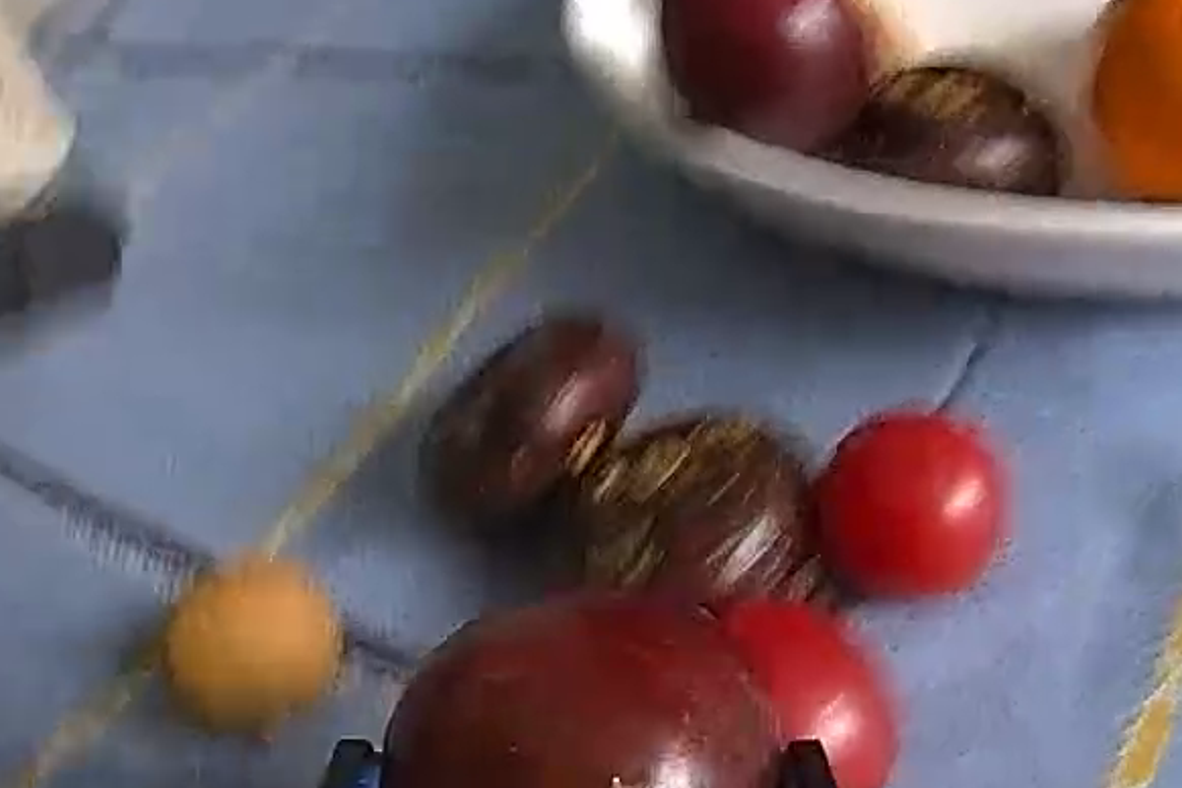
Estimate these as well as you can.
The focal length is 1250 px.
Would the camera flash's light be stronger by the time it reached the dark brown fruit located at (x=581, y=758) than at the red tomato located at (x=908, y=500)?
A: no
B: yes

B

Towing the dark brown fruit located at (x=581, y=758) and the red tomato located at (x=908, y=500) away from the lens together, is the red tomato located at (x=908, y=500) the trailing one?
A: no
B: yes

A

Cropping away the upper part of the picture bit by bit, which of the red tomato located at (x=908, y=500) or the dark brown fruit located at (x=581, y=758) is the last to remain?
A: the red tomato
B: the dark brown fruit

B

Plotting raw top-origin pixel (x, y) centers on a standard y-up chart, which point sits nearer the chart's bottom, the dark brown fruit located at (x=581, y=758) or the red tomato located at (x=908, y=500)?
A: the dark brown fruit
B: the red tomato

B

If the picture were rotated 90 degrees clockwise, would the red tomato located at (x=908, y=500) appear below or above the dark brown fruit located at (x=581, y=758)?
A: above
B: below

B

